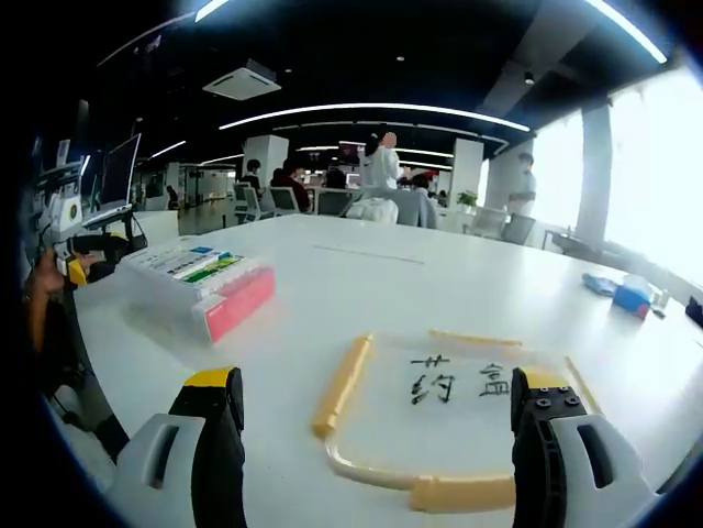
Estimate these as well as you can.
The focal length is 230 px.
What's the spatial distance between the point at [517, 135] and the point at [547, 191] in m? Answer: About 2.11 m apart.
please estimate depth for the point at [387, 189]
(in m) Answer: The point at [387, 189] sits about 1.52 m away.
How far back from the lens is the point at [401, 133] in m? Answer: It's roughly 5.19 m from the lens.
